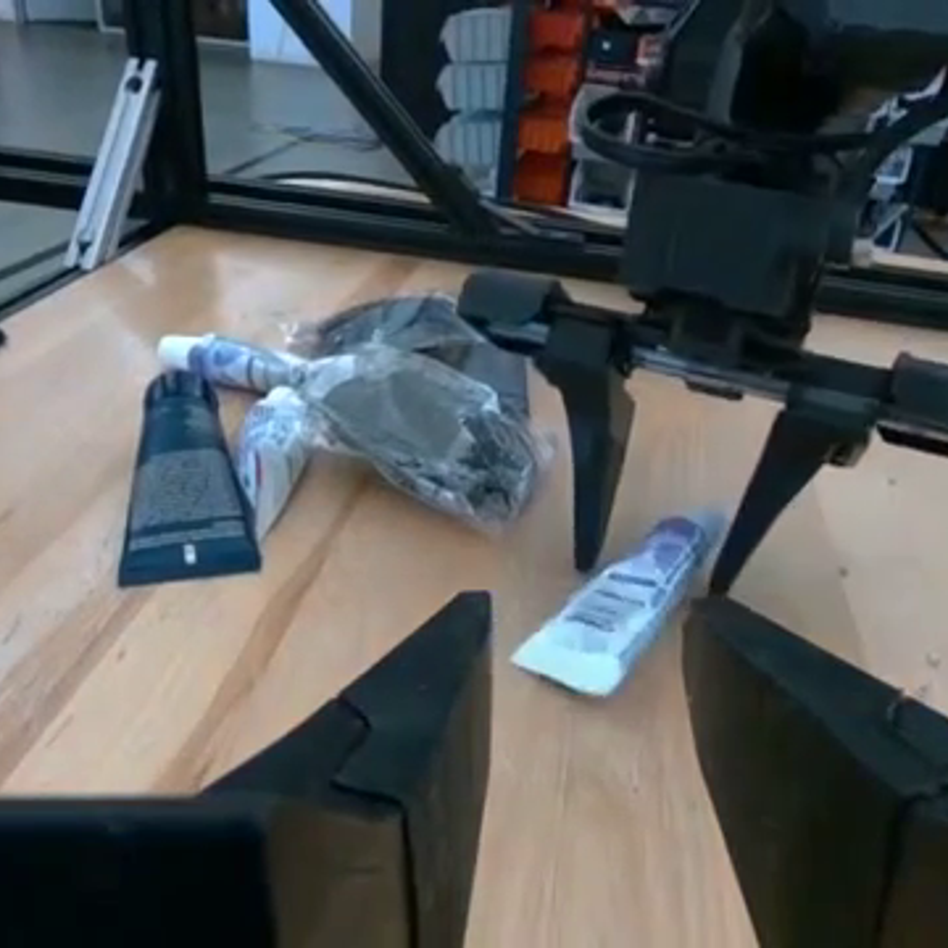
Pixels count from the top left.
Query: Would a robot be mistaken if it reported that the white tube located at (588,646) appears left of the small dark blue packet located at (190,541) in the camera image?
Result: Yes
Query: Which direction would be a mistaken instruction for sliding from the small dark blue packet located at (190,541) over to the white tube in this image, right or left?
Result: Left
